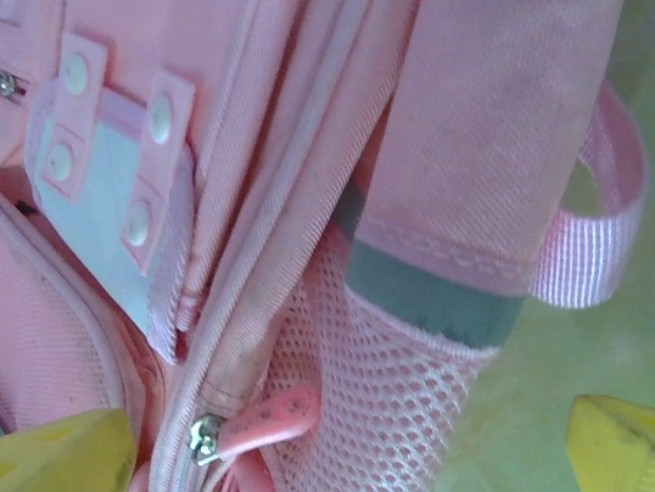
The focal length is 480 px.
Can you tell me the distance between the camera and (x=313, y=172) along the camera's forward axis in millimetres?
104

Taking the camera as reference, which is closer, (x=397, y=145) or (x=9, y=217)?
(x=397, y=145)

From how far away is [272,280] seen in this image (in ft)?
0.365

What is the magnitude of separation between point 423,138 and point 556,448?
88 millimetres

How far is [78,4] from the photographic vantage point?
170mm

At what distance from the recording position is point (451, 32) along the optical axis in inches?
3.25

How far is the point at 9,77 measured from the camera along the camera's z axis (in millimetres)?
207

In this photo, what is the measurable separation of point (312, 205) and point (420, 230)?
0.094ft

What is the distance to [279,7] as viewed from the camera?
4.28 inches

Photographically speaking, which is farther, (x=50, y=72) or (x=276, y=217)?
(x=50, y=72)

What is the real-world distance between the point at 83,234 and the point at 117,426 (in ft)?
0.343

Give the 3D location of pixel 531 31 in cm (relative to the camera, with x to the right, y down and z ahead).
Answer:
(3.3, -3.5, 7.6)

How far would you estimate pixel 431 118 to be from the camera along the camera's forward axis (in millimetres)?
85

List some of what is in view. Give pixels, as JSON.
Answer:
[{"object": "mesh side pocket", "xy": [385, 409]}]

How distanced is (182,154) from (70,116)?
72 mm

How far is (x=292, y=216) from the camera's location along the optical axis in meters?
0.107

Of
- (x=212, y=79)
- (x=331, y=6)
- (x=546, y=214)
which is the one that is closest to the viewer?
(x=546, y=214)

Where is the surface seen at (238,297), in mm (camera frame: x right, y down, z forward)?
(-21, 12, 115)
